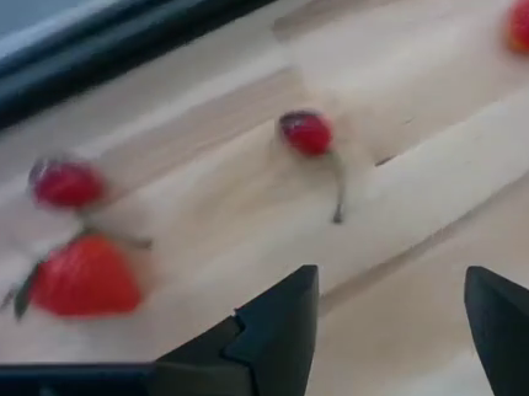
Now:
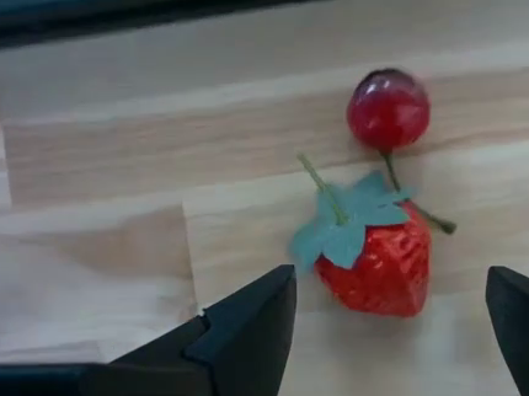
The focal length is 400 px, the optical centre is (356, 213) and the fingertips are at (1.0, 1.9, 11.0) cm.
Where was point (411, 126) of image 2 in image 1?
[74, 188]
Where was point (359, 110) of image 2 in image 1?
[34, 191]
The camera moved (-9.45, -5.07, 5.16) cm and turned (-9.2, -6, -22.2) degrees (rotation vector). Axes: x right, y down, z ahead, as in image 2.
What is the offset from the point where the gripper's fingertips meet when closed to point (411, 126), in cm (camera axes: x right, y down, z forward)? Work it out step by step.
Match in image 1: (74, 188)
Lens distortion: small
Without the rotation = (74, 188) rotated by (9.2, 6, 22.2) degrees = (162, 31)
Shift in x = 162 - 411 = -249 px
Pixels from centre = 162 - 356 = -194 px
Depth = (focal length * move right - pixels from centre * move ahead) / shift = (400 * (-9.45) - (-194) * 5.16) / (-249) = (-3780 - (-1001.04)) / (-249) = -2778.96 / (-249) = 11.2 cm
Right of the camera = (x - centre x) * depth / focal length = (411 - 356) * 11.2 / 400 = 1.5 cm
Down from the camera = (y - centre y) * depth / focal length = (126 - 213) * 11.2 / 400 = -2.4 cm
Offset = (right, down, depth) - fingertips = (1.5, -2.4, 11.2) - (1.0, 1.9, 11.0) = (0.5, -4.3, 0.2) cm
If I closed now, would that point be between the fingertips? no
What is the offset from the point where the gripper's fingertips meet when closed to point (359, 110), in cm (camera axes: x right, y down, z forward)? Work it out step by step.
Match in image 1: (34, 191)
Lens distortion: small
Without the rotation = (34, 191) rotated by (9.2, 6, 22.2) degrees = (127, 21)
Shift in x = 127 - 359 = -232 px
Pixels from centre = 127 - 356 = -229 px
Depth = (focal length * move right - pixels from centre * move ahead) / shift = (400 * (-9.45) - (-229) * 5.16) / (-232) = (-3780 - (-1181.64)) / (-232) = -2598.36 / (-232) = 11.2 cm
Right of the camera = (x - centre x) * depth / focal length = (359 - 356) * 11.2 / 400 = 0.1 cm
Down from the camera = (y - centre y) * depth / focal length = (110 - 213) * 11.2 / 400 = -2.9 cm
Offset = (right, down, depth) - fingertips = (0.1, -2.9, 11.2) - (1.0, 1.9, 11.0) = (-0.9, -4.8, 0.2) cm
If I closed now, would that point be between the fingertips? no
